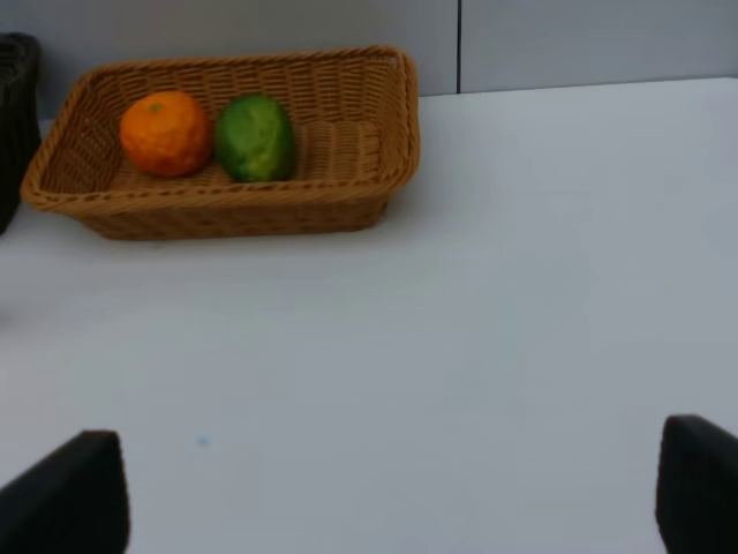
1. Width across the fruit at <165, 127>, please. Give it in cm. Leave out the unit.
6.9
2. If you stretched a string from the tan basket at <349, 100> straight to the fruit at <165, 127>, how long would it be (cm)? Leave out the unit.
16.3
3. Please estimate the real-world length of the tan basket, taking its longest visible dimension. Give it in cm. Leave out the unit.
28.1
